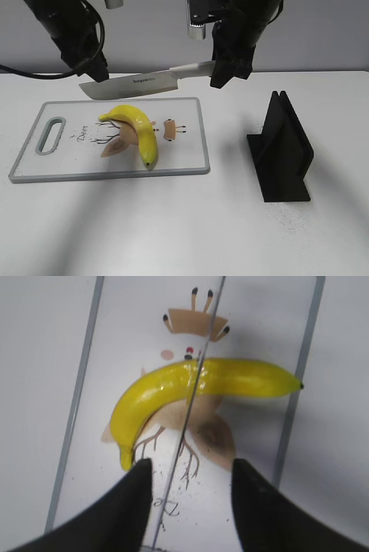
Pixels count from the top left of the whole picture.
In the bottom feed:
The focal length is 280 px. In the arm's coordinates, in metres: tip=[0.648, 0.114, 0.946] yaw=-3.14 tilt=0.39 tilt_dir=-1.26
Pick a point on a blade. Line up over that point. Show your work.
Blade: pixel (182, 427)
Going straight down, the gripper lands at: (209, 439)
Error right in the image ≈ -0.026 m
Error up in the image ≈ 0.011 m
Image right, in the arm's axes = (cos(yaw), sin(yaw)) = (cos(-3.14), sin(-3.14)) = (-1.000, -0.002)
Image up, in the arm's axes = (-sin(yaw), cos(yaw)) = (0.002, -1.000)
Move = error right × image right + error up × image up = -0.026 × (-1.000, -0.002) + 0.011 × (0.002, -1.000) = (0.026, -0.011) m
New position = tip + move = (0.648, 0.114) + (0.026, -0.011) = (0.674, 0.103) m
Length of the move = √(0.026² + (-0.011)²) = 0.028 m
Lined up to begin with (within 0.02 m)? 0.028 ≥ 0.02, so no
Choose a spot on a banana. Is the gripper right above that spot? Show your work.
Banana: pixel (243, 379)
Going straight down, the gripper lands at: (209, 439)
Error right in the image ≈ 0.030 m
Error up in the image ≈ 0.057 m
Image right, in the arm's axes = (cos(yaw), sin(yaw)) = (cos(-3.14), sin(-3.14)) = (-1.000, -0.002)
Image up, in the arm's axes = (-sin(yaw), cos(yaw)) = (0.002, -1.000)
Move = error right × image right + error up × image up = 0.030 × (-1.000, -0.002) + 0.057 × (0.002, -1.000) = (-0.030, -0.057) m
New position = tip + move = (0.648, 0.114) + (-0.030, -0.057) = (0.618, 0.057) m
Length of the move = √((-0.030)² + (-0.057)²) = 0.064 m
Lined up (within 0.02 m)? 0.064 ≥ 0.02, so no
